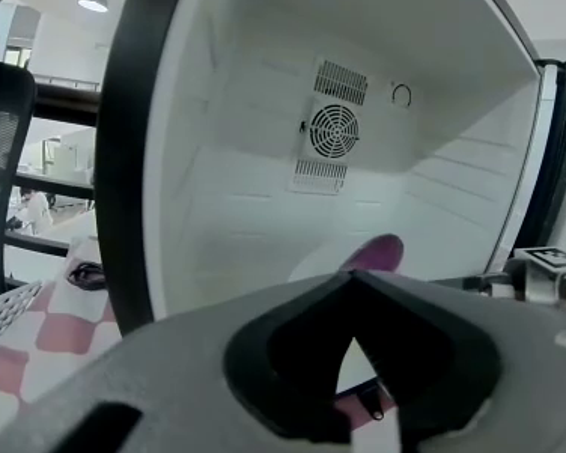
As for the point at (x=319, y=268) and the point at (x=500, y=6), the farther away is the point at (x=319, y=268).
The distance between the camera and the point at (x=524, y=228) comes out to 203 millimetres.
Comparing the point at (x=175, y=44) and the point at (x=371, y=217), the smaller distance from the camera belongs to the point at (x=175, y=44).
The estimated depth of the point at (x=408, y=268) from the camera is 402 millimetres.
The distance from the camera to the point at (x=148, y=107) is 78 millimetres.
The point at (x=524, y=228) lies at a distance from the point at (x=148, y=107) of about 394 millimetres.
